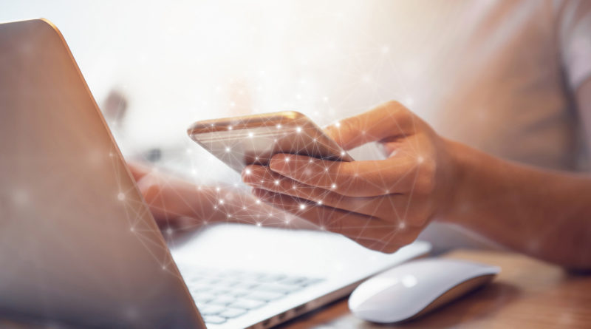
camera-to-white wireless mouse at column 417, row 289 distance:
36.1 centimeters
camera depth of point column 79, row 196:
29.4 centimeters
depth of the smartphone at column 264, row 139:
31.3 centimeters
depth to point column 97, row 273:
32.1 centimeters
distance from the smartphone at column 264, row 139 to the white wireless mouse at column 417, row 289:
14.5 centimeters
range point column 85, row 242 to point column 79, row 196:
3.2 centimeters
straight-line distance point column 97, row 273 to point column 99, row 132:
9.2 centimeters
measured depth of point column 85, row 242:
31.2 centimeters
